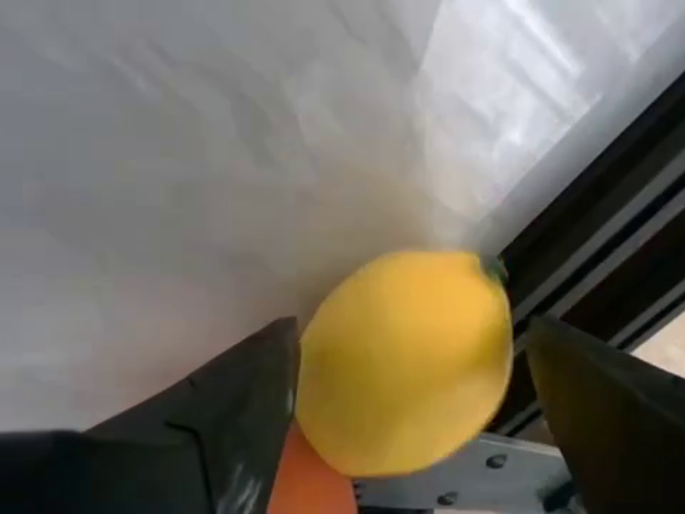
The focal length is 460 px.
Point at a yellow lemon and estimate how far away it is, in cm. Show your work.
Location: (404, 370)
Endpoints: (403, 252), (403, 473)
Span in pixels = 473 − 252 = 221 px
True span ≈ 5.5 cm
Depth = focal length × true span ÷ span in pixels = 460 × 5.5 ÷ 221 = 11.4 cm
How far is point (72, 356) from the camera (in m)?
0.12
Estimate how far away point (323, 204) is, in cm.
11.3
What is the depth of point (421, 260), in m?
0.12
